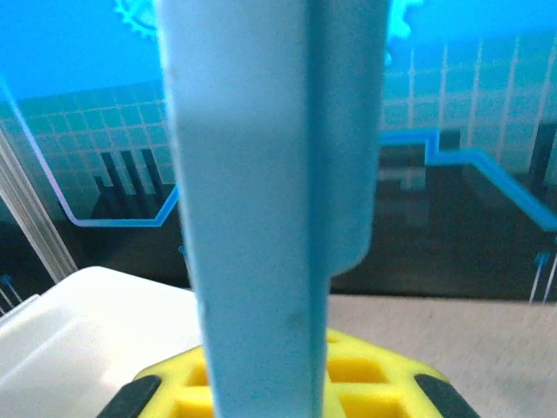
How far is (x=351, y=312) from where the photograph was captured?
583 millimetres

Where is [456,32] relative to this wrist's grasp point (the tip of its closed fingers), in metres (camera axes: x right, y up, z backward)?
(0.205, 0.245, -0.302)

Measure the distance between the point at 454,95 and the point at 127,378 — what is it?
626 millimetres

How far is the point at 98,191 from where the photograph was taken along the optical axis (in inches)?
25.72

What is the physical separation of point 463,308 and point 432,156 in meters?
0.26

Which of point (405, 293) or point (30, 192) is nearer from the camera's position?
point (405, 293)

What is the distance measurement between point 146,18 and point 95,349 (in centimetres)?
50.5

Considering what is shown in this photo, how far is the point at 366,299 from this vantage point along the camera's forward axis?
0.60 meters

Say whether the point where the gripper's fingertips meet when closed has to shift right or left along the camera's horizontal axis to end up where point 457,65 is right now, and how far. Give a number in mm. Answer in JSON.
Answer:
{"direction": "right", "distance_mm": 215}

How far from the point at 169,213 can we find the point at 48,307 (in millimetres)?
241

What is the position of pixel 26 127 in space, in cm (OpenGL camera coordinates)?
(-46.4, 15.5, -61.7)

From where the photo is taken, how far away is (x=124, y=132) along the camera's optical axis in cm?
57.3

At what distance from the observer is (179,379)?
0.06 metres

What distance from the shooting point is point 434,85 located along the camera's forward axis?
1.404 ft

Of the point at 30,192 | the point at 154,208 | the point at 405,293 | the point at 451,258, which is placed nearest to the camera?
the point at 451,258

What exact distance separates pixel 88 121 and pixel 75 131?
38 millimetres

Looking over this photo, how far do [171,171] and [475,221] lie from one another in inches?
19.41

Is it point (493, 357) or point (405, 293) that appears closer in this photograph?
point (493, 357)

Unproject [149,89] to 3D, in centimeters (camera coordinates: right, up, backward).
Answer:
(-20.2, 19.1, -52.4)

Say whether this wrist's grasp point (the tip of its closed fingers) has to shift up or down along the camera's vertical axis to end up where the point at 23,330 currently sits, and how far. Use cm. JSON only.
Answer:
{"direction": "down", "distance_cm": 12.2}

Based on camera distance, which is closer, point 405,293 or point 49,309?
point 49,309

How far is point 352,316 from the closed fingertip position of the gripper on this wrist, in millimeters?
515

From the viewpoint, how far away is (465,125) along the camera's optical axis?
17.39 inches

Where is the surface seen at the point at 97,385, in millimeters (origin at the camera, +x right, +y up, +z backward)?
(-286, -270, -528)

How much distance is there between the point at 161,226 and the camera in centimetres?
66.0

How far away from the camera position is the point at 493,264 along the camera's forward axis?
52.8 centimetres

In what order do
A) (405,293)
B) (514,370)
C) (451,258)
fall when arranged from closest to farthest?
(514,370) → (451,258) → (405,293)
